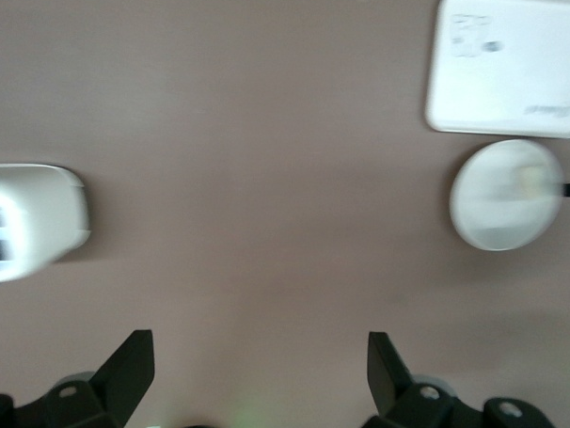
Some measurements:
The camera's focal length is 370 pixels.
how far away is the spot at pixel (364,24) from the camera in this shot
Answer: I'd say 57.3 cm.
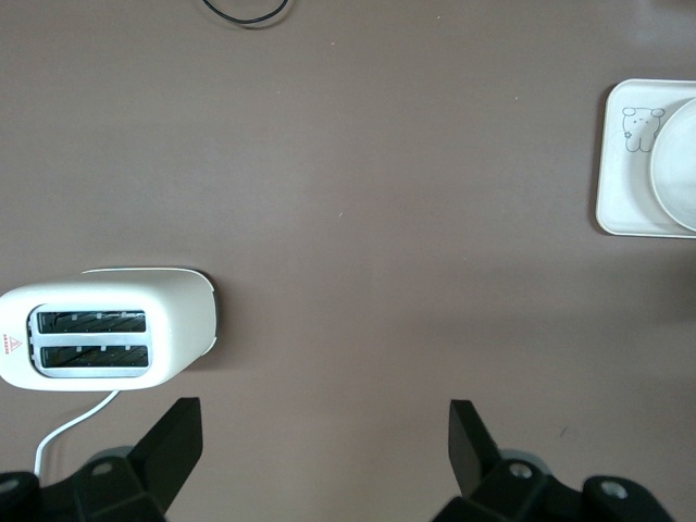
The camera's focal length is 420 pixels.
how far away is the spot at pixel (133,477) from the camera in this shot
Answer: I'd say 10.2 cm.
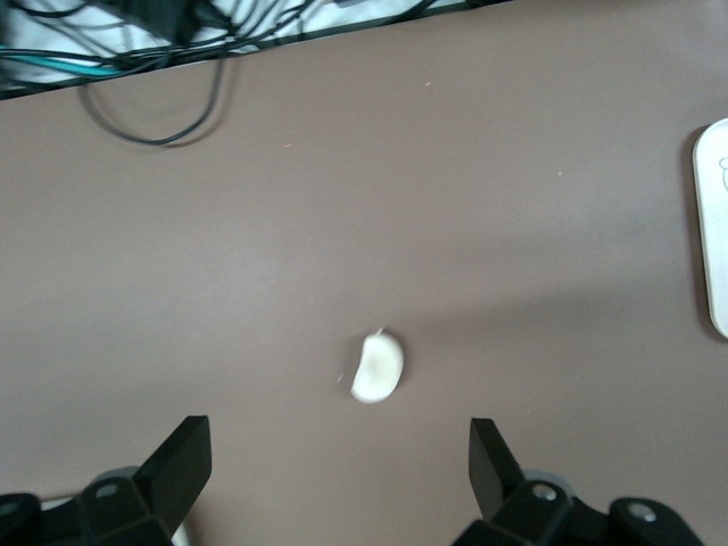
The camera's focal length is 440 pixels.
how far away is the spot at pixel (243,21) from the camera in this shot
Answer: I'd say 45.0 cm.
